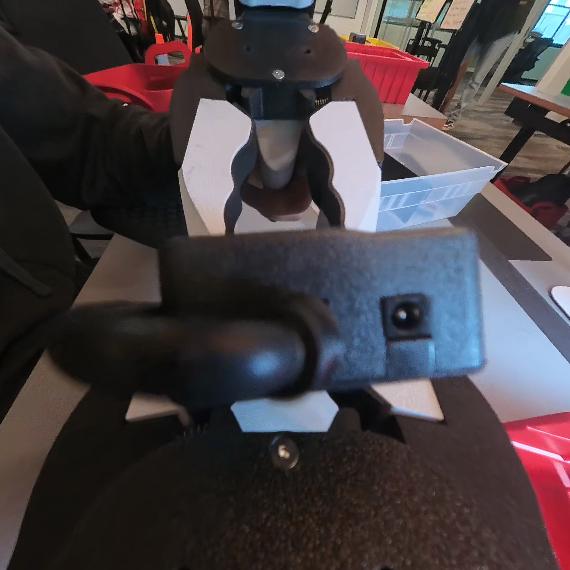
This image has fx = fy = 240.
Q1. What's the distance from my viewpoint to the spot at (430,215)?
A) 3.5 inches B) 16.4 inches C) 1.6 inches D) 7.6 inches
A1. B

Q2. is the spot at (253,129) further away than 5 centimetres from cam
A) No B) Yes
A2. B

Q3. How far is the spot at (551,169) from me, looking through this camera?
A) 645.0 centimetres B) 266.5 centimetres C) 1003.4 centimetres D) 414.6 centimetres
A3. B

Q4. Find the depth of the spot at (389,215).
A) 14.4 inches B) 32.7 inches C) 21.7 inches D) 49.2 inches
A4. A

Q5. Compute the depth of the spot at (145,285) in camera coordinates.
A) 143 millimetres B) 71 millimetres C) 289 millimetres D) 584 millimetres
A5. C

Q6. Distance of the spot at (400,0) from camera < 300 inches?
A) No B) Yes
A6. B

